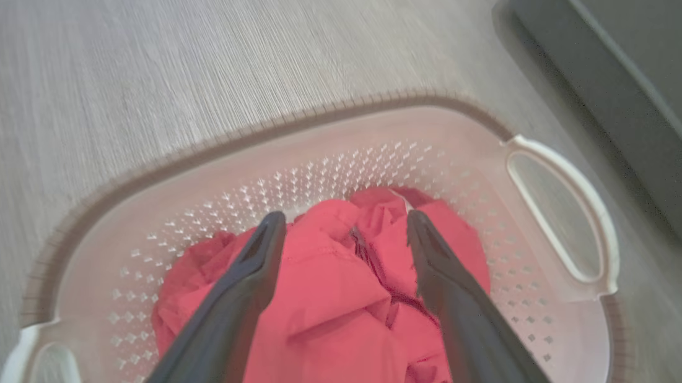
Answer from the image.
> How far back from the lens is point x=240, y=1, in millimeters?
408 millimeters
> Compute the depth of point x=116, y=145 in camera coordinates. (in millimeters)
318 millimeters
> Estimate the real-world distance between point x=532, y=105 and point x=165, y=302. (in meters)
0.505 meters
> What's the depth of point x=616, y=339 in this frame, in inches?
6.6 inches
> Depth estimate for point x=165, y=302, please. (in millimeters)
208 millimeters
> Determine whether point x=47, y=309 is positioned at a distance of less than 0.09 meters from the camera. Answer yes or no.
no
